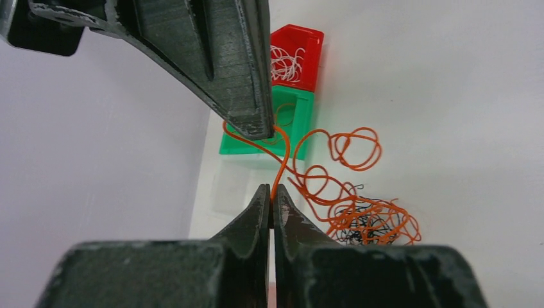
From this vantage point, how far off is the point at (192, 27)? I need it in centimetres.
Roughly 12.1 cm from the viewpoint.
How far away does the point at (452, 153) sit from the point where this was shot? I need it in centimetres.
I'd say 32.8 cm.
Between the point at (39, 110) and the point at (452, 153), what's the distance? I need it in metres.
The distance is about 0.736 m.
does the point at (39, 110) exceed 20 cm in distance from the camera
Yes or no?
yes
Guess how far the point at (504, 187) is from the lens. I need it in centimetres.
Looks like 28.5 cm.
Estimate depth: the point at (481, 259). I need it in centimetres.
It's about 28.4 cm away.
